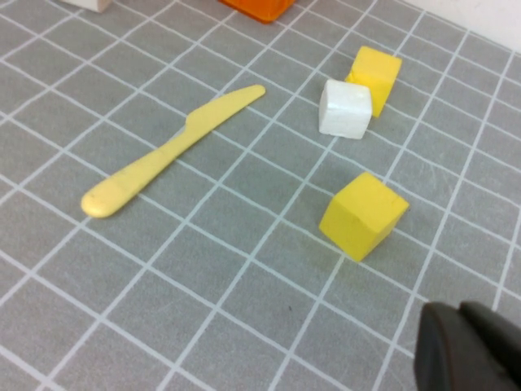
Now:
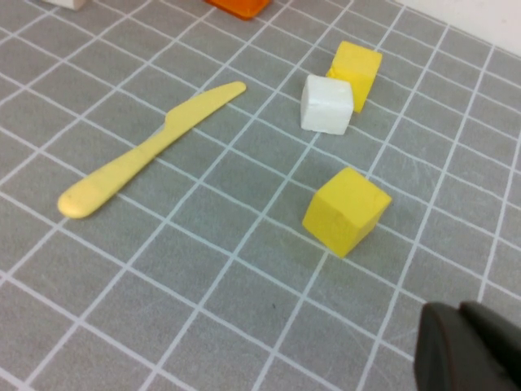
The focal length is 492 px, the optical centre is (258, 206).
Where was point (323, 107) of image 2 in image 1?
[342, 111]
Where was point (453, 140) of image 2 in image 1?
[470, 146]
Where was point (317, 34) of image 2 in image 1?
[337, 38]
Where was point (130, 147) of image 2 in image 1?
[151, 149]
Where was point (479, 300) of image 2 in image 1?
[495, 307]
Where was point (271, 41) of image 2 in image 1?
[290, 45]
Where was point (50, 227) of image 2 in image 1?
[74, 226]
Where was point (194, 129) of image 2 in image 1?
[213, 131]
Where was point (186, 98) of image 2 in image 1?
[206, 101]
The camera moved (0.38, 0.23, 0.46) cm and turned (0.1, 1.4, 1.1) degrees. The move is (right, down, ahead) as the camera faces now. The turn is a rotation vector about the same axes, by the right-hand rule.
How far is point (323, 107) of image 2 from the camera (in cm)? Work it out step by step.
Match in image 1: (342, 111)
Lens distortion: small
With the camera's turn undone = (342, 111) rotated by (-0.1, -1.4, -1.1) degrees = (328, 111)
Parallax in x = 328 - 323 = 5 px, too small to triangulate
Depth by eye ≈ 36.3 cm
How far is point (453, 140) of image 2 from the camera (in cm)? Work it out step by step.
Match in image 1: (470, 146)
Lens distortion: small
With the camera's turn undone = (470, 146) rotated by (-0.1, -1.4, -1.1) degrees = (455, 144)
Parallax in y = 144 - 140 = 4 px, too small to triangulate
Depth by eye ≈ 40.5 cm
